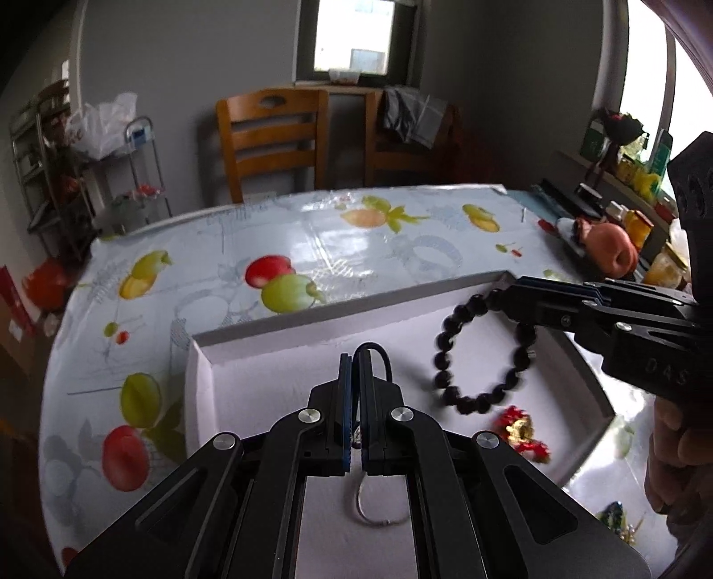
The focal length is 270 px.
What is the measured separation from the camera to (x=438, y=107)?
85.3 cm

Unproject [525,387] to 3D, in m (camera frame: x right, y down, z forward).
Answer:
(0.145, 0.080, 0.194)

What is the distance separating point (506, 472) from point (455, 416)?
0.133m

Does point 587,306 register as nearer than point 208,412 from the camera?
Yes

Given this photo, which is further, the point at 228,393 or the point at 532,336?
the point at 228,393

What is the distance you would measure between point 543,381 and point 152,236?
49.7 centimetres

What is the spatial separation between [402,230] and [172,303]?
0.938 ft

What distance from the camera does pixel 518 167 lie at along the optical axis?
3.050 feet

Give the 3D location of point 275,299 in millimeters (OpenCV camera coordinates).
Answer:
(-75, 4, 247)

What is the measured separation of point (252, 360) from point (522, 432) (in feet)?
0.698

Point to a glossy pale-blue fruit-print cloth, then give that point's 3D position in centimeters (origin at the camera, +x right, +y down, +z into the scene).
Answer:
(312,241), at (-5.2, -6.3, 31.5)

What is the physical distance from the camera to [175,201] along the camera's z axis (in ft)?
2.972

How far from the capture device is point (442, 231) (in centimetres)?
35.7

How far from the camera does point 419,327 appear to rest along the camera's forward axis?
23.2cm

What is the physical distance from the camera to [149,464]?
124 millimetres

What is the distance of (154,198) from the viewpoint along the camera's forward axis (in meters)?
0.742

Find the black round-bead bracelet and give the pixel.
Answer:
(481, 352)

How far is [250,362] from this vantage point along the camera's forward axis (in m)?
0.194

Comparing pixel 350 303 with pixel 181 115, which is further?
pixel 181 115
